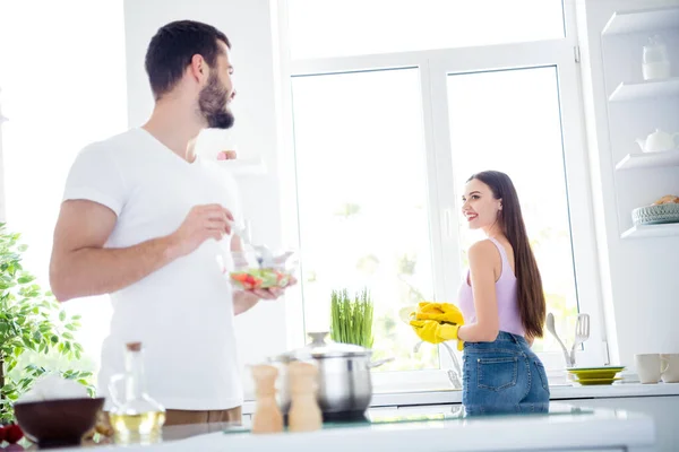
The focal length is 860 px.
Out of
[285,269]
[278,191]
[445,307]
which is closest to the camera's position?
[285,269]

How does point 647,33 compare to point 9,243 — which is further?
point 647,33

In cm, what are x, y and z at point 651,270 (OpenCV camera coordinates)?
(131, 19, 361)

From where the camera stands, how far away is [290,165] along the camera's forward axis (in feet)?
13.2

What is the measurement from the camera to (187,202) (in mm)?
1831

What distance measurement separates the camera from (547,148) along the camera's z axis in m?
3.97

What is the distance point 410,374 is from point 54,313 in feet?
5.36

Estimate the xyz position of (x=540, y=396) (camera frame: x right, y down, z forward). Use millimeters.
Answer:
(623, 529, 2664)

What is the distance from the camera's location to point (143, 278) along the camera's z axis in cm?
174

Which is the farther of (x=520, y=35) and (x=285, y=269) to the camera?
(x=520, y=35)

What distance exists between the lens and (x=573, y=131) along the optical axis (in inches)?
155

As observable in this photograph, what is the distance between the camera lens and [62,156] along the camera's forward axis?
3.93 m

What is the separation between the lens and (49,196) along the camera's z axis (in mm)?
3898

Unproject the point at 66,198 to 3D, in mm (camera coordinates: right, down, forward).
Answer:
(-551, -56, 1730)

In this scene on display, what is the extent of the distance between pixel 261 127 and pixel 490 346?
61.8 inches

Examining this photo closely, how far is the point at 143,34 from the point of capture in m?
3.84

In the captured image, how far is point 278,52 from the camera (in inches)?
160

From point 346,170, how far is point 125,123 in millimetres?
1038

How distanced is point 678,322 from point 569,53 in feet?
4.32

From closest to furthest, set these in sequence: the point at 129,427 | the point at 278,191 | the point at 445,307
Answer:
the point at 129,427 → the point at 445,307 → the point at 278,191

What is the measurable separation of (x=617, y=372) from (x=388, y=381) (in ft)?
3.34

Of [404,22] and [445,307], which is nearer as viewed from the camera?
[445,307]

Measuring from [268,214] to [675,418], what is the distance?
1.81m
